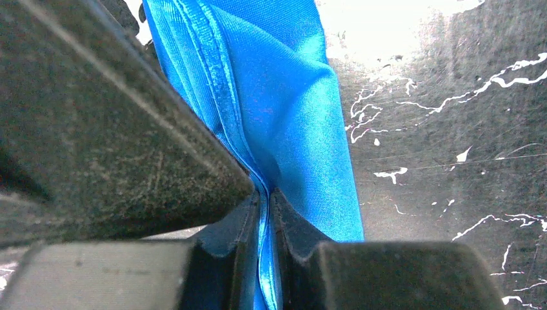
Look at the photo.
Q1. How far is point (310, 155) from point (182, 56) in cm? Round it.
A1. 8

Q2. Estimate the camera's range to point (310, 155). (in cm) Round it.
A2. 13

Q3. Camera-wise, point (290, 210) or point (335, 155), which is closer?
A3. point (290, 210)

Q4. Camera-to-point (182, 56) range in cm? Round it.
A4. 13

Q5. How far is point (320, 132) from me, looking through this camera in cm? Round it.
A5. 13

